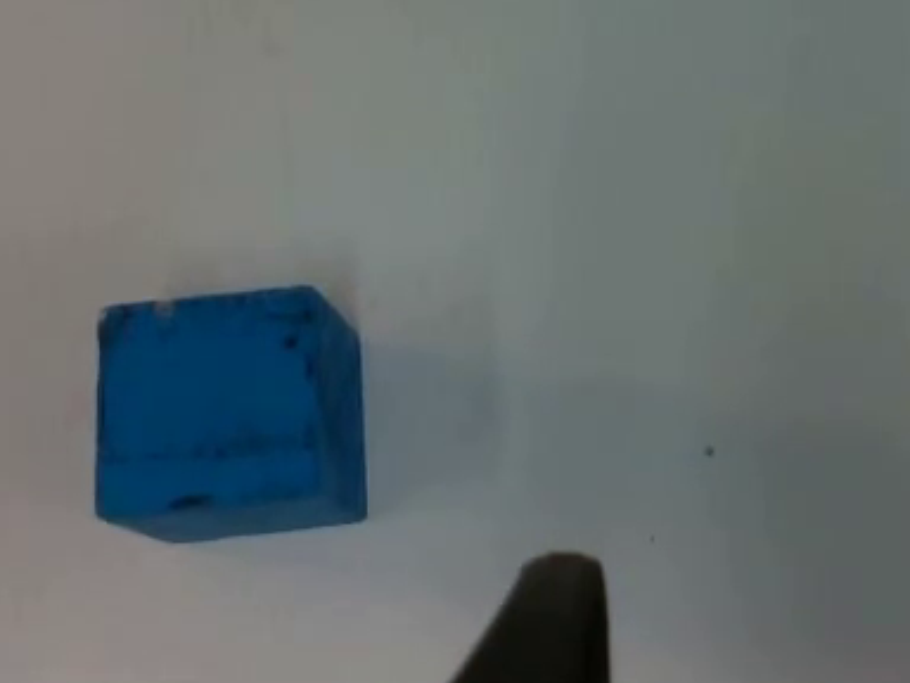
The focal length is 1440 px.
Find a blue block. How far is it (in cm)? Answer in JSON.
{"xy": [228, 392], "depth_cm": 32.9}
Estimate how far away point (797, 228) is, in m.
0.40
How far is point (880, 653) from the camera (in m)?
0.36
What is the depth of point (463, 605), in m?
0.36
